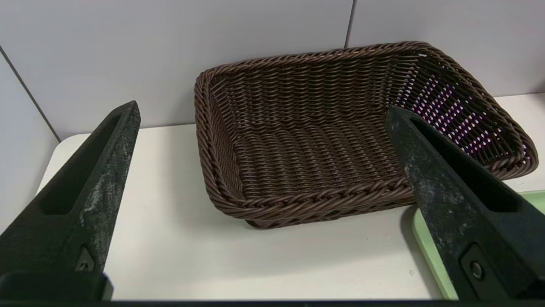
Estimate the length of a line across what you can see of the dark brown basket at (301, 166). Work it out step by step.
Physical span ≈ 18.9 cm
Edge pixels: (353, 48), (375, 210)
Apparent span = √((375 - 353)² + (210 - 48)²) = 163 px
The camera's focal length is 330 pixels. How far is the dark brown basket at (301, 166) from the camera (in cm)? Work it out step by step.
Distance from the camera = focal length × physical span / apparent span = 330 × 18.9 / 163 = 38.3 cm
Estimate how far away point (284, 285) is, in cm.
31.4
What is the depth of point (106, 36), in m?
0.372
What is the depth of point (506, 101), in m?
0.473
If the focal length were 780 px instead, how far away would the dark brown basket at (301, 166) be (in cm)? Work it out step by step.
Distance from the camera = focal length × physical span / apparent span = 780 × 18.9 / 163 = 90.4 cm
